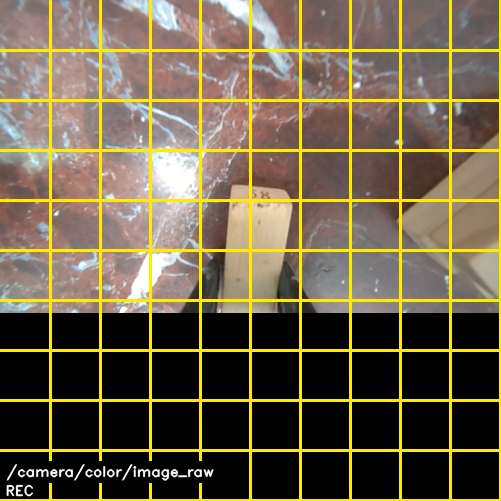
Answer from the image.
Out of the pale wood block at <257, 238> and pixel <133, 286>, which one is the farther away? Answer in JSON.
{"answer": "pixel <133, 286>"}

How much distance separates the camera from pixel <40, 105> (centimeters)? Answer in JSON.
{"answer_cm": 7.6}

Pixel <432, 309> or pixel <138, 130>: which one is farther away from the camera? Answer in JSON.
{"answer": "pixel <432, 309>"}

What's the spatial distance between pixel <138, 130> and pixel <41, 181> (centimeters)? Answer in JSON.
{"answer_cm": 5.3}

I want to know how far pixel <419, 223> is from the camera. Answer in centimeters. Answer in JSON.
{"answer_cm": 8.3}

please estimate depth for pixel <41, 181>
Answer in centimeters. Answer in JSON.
{"answer_cm": 8.3}

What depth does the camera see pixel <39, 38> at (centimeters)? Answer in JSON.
{"answer_cm": 7.1}

